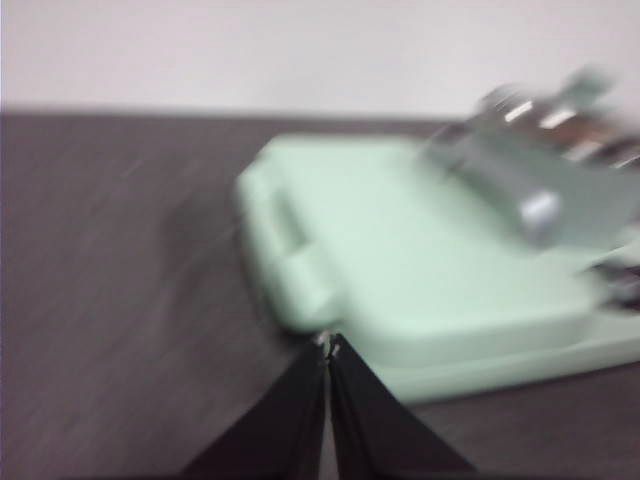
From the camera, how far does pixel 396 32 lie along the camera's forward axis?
0.721m

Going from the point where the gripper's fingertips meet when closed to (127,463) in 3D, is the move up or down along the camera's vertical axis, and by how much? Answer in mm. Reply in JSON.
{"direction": "down", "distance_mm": 87}

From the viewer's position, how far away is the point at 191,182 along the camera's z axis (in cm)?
49.4

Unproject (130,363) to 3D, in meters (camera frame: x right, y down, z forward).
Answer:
(-0.125, 0.078, 0.291)

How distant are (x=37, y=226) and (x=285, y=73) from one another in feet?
1.421

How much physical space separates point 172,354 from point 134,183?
24.2 centimetres

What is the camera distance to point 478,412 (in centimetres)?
29.2

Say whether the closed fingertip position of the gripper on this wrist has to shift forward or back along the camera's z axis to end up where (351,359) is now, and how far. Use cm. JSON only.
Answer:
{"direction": "back", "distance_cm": 2.0}

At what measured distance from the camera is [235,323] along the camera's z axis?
330mm

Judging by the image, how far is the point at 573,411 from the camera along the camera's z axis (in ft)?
0.991

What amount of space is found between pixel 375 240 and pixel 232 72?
0.491 m

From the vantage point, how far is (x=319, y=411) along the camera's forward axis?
10.5 centimetres

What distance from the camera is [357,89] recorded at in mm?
752

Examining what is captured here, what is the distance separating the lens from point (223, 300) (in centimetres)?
34.9

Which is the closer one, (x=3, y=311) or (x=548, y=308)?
(x=548, y=308)

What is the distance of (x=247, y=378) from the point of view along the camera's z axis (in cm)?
29.2

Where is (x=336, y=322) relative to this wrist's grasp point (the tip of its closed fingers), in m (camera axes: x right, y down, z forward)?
(0.004, 0.016, 0.126)

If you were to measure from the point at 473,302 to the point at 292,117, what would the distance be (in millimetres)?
528

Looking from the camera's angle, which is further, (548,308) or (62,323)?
(62,323)

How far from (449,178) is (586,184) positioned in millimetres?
100

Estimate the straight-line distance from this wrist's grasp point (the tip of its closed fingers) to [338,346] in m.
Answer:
0.013

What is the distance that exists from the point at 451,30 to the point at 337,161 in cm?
49.7

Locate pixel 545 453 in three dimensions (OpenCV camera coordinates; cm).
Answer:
(13.1, 12.8, 27.4)

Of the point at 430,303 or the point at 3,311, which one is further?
the point at 3,311

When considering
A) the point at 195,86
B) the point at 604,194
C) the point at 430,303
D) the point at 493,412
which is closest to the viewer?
the point at 430,303

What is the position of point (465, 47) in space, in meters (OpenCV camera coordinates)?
(0.233, -0.327, 0.773)

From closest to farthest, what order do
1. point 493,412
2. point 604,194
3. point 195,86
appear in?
point 493,412, point 604,194, point 195,86
